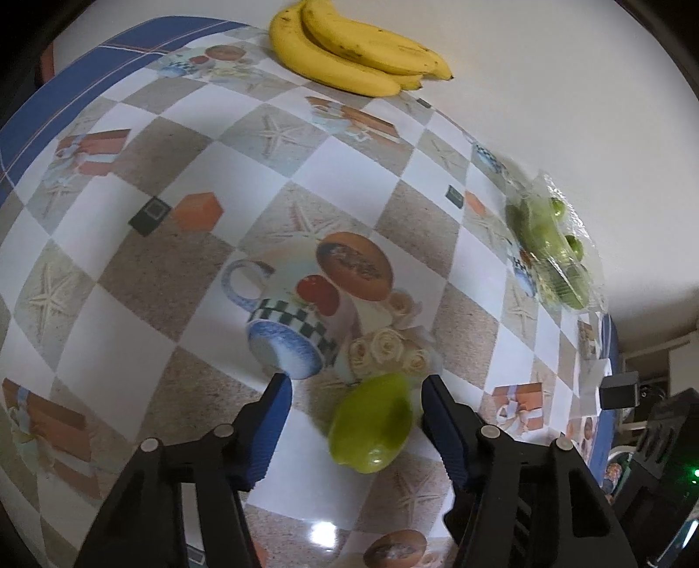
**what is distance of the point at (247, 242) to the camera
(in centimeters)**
Roughly 13.9 centimeters

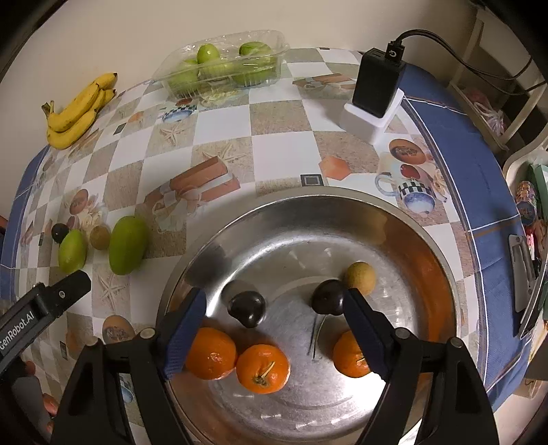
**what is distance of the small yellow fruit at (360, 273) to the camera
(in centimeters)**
Roughly 13.7 centimeters

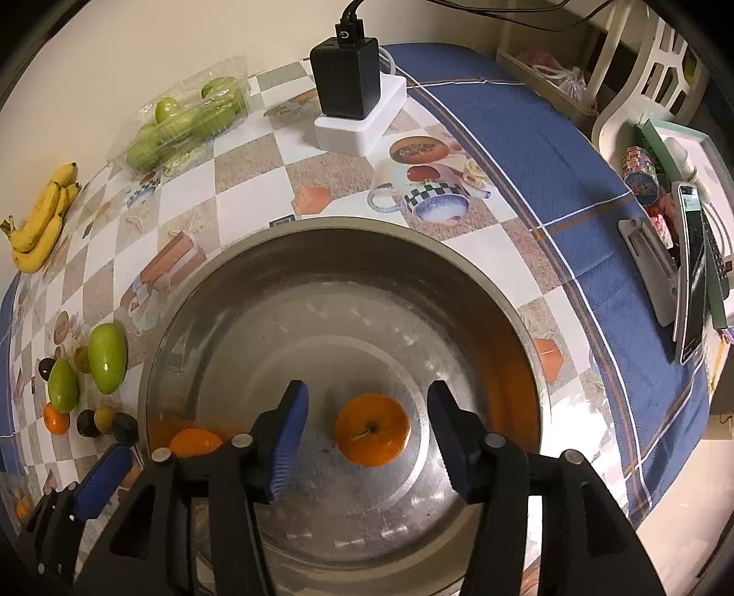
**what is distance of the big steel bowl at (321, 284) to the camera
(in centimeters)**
Roughly 16.9 centimeters

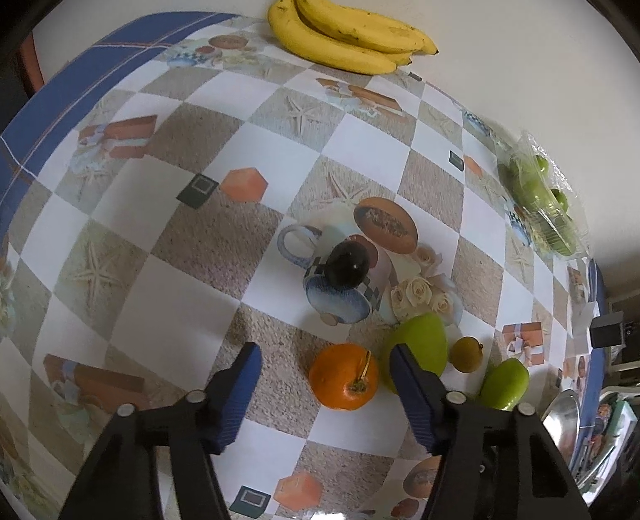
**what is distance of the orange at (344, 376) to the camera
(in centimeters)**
Roughly 11.0 centimeters

